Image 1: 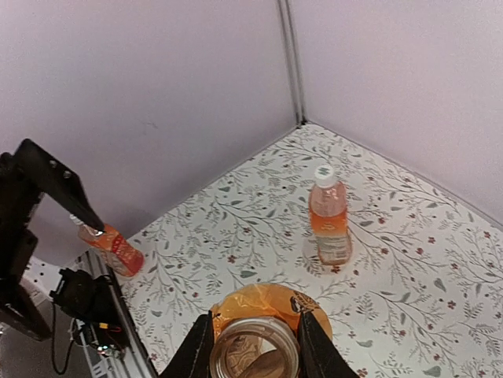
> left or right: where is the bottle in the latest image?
Right
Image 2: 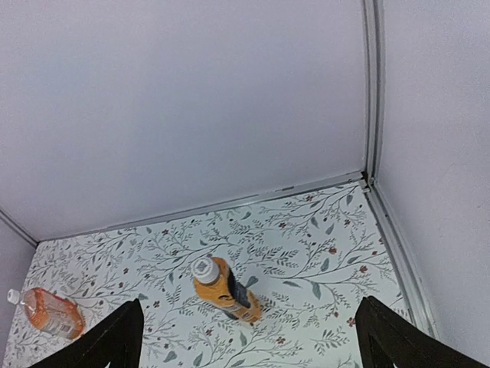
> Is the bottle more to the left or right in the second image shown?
Left
